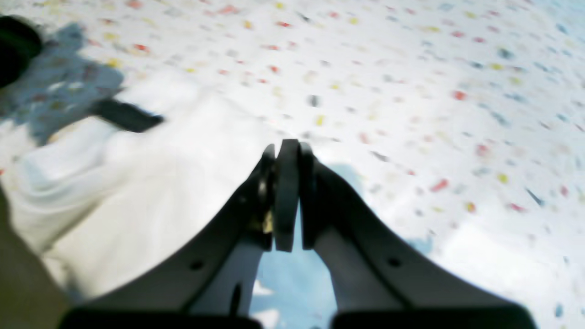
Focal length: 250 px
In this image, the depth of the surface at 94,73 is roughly 28 centimetres.
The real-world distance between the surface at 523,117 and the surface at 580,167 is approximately 7 centimetres.
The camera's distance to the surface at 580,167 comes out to 25 centimetres.
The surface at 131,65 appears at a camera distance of 29 centimetres.
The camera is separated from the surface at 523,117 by 27 centimetres.
